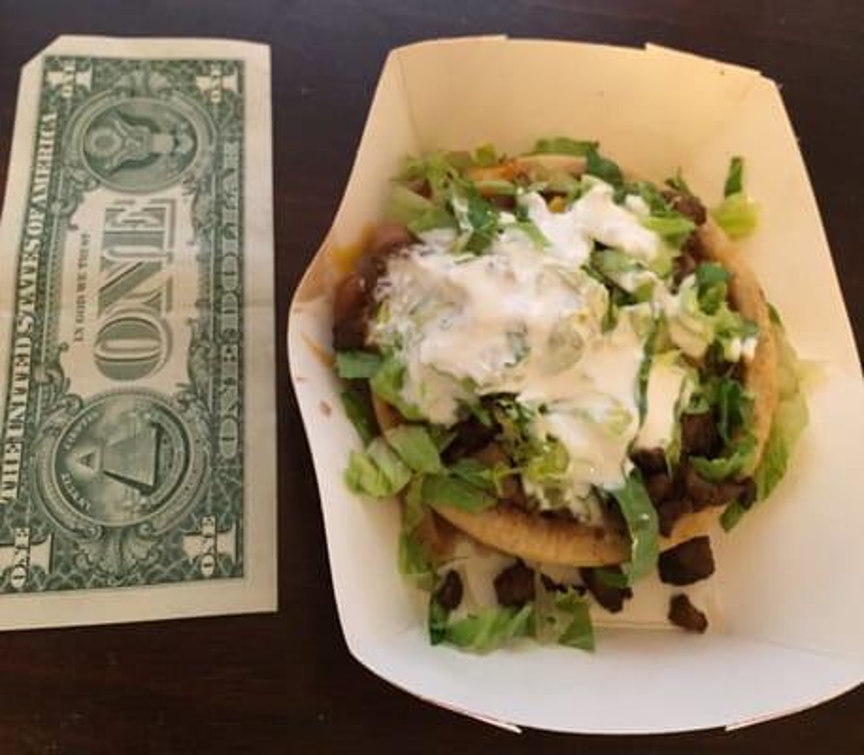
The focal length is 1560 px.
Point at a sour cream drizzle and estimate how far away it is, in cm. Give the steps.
Location: (531, 333)
Endpoints: (398, 257), (670, 412)
Apparent span = √((670 - 398)² + (412 - 257)²) = 313 px
Real span ≈ 7.9 cm
Depth = focal length · real span / apparent span = 1560 · 7.9 / 313 = 39.4 cm
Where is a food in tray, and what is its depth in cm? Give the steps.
Location: (561, 384)
Endpoints: (546, 142), (576, 644)
Apparent span = √((576 - 546)² + (644 - 142)²) = 503 px
Real span ≈ 13.0 cm
Depth = focal length · real span / apparent span = 1560 · 13.0 / 503 = 40.3 cm
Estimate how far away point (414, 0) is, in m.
0.49
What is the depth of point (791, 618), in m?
0.40
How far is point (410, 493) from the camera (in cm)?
40.2
